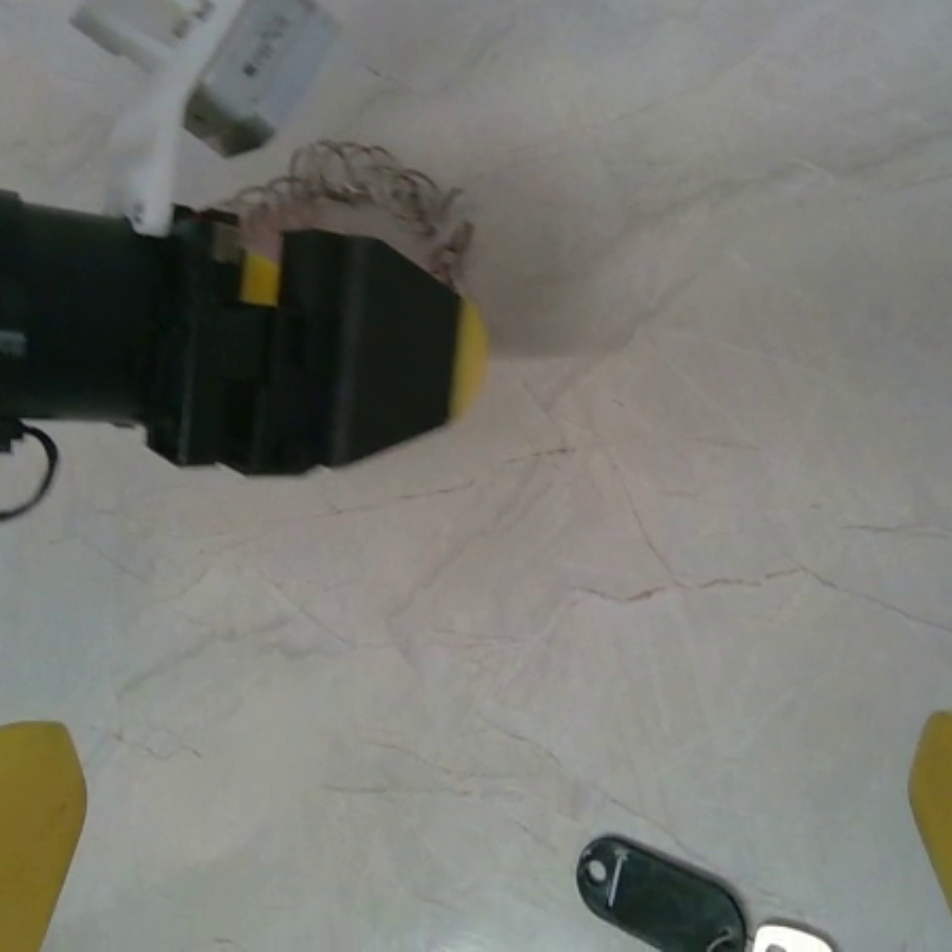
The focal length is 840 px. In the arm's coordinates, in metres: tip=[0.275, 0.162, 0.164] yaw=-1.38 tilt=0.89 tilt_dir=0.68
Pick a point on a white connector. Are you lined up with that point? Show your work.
White connector: pixel (238, 51)
Where the gripper would land if lowered straight down: (784, 720)
Error right in the image ≈ -0.092 m
Error up in the image ≈ 0.166 m
Image right, in the arm's axes = (cos(yaw), sin(yaw)) = (cos(-1.38), sin(-1.38)) = (0.190, -0.982)
Image up, in the arm's axes = (-sin(yaw), cos(yaw)) = (0.982, 0.190)
Move = error right × image right + error up × image up = -0.092 × (0.190, -0.982) + 0.166 × (0.982, 0.190) = (0.146, 0.122) m
New position = tip + move = (0.275, 0.162) + (0.146, 0.122) = (0.421, 0.284) m
Distance to move = √(0.146² + 0.122²) = 0.190 m
Lined up (within 0.02 m)? 0.190 ≥ 0.02, so no
